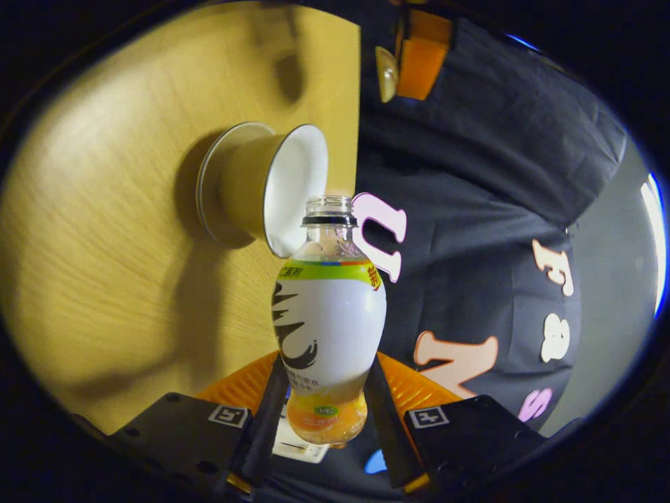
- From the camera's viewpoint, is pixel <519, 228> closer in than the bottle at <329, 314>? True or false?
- False
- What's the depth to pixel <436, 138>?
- 776mm
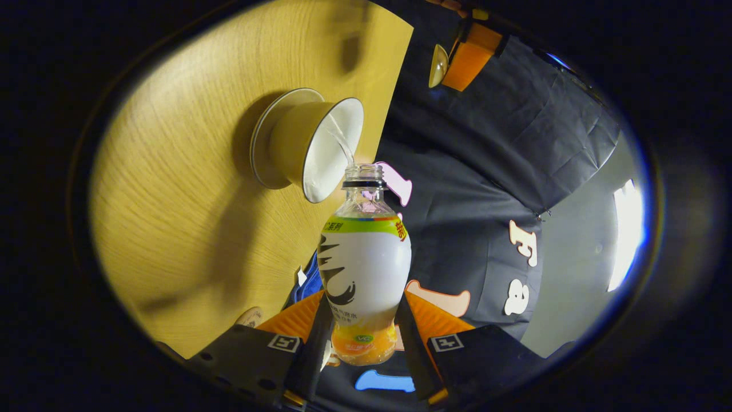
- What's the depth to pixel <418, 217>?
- 752mm
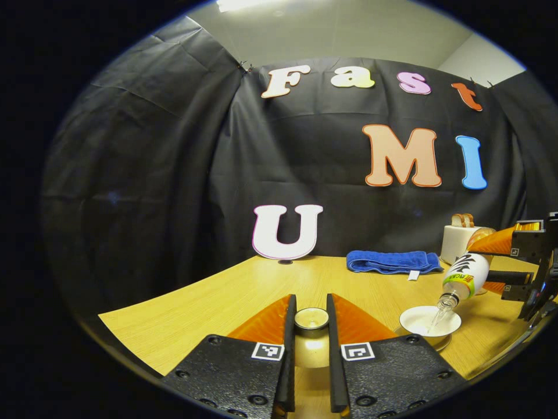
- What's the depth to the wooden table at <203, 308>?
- 271mm
